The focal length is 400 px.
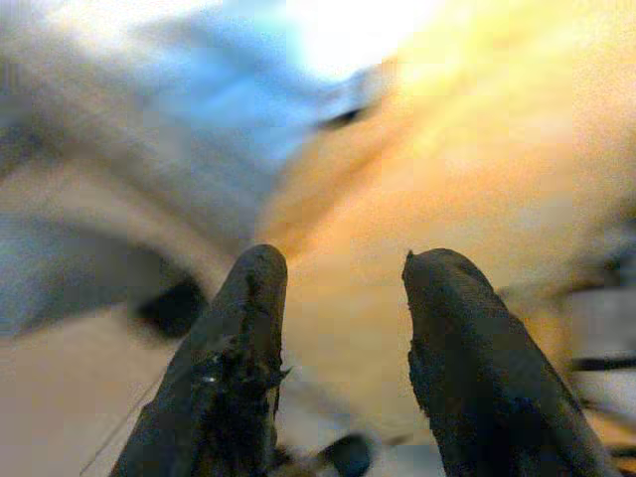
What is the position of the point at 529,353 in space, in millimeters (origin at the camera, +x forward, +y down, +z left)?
(62, 19, -33)

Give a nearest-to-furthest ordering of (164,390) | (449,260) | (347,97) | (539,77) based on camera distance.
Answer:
(164,390) → (449,260) → (539,77) → (347,97)

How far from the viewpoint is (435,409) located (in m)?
0.078

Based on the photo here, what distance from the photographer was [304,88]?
0.724 feet

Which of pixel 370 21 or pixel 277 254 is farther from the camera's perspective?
pixel 370 21

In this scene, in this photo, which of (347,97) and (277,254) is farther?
(347,97)

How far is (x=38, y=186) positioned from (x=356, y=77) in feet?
3.235

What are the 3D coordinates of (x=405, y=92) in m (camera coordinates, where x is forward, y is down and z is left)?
(0.190, -0.066, -0.041)

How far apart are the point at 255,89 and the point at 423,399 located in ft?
0.689

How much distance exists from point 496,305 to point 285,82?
0.191 metres

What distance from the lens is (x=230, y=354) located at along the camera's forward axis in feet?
0.202

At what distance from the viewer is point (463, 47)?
0.177 m

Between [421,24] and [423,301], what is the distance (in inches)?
5.93

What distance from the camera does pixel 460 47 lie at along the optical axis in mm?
177

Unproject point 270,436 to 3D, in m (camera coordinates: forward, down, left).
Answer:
(0.073, 0.037, 0.009)

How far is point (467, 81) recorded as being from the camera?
176 millimetres

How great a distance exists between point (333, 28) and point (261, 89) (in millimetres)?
60

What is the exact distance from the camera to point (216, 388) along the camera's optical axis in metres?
0.061

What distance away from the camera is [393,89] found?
7.59 inches

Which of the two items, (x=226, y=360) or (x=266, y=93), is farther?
(x=266, y=93)

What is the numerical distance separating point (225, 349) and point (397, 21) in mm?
182

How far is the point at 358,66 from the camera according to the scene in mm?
199

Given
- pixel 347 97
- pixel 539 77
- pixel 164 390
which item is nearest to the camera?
pixel 164 390
